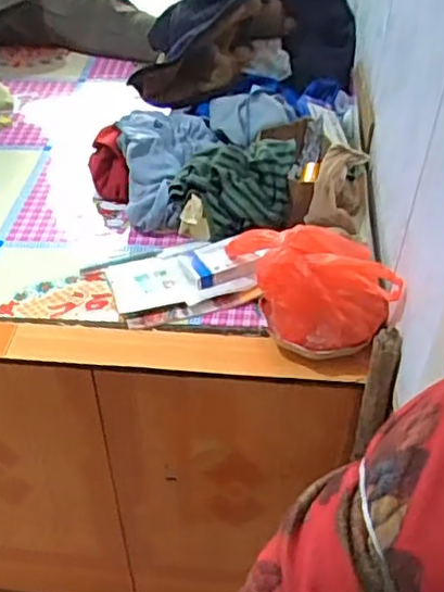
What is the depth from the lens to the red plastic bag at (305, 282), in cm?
86.5
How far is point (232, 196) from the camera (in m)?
1.000
